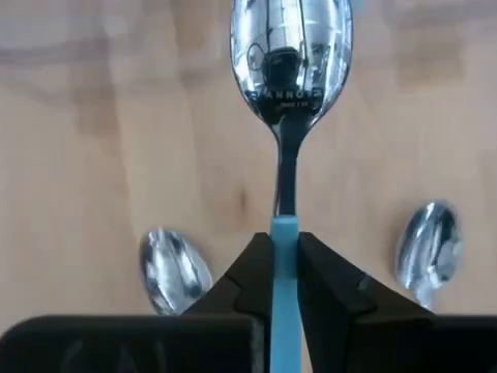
<question>What is the maximum extent of the spoon at x=430, y=247 in mm? A rough figure will do. Just the number.</question>
<answer>55</answer>
<question>How far is the light-blue handle at x=285, y=319 to the spoon at x=430, y=247 in mm? A rough figure will do. Just the number.</question>
<answer>143</answer>
<question>what depth is the light-blue handle at x=285, y=319 at
Report lengths in mm. A rough figure will do. Just the number.</question>
<answer>96</answer>
<question>distance from camera to the spoon at x=430, y=247 in mm? A rough figure will do. Just the number.</question>
<answer>200</answer>
